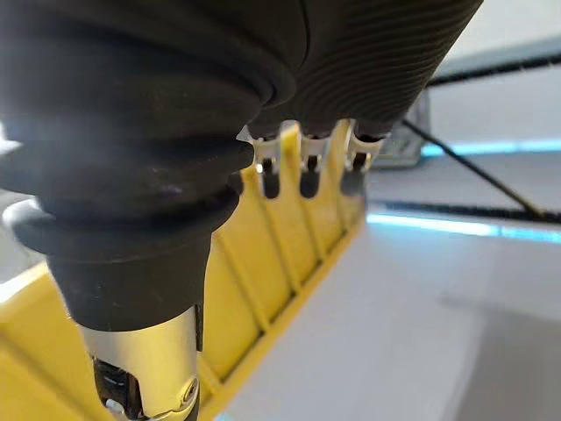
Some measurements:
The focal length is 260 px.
Answer this for the image: the point at (161, 394) closer to the camera than the point at (253, 143)? Answer yes or no.
yes

Given the point at (97, 363) and the point at (282, 116), return the one closer to the camera.
point at (97, 363)

depth of the point at (420, 14)
[cm] No need to be exact. Just the number.
5

How far is the point at (461, 335) from me, looking through this camera (cm)? No need to be exact. Just the number.
88

Quick one: depth of the point at (60, 278) (cm)? No need to be exact. Just the number.
6

What's the spatial distance between the point at (60, 278) and the point at (420, 14) (cm)? No need to be exact. Just the number.
10

